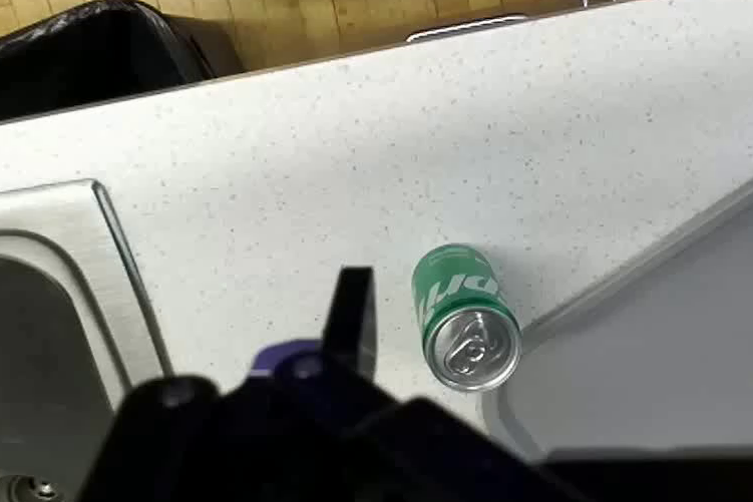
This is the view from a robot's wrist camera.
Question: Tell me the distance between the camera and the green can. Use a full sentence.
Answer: From the lens, the green can is about 41.9 cm away.

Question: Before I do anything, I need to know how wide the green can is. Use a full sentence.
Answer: Side to side, the width of the green can is about 5.3 cm.

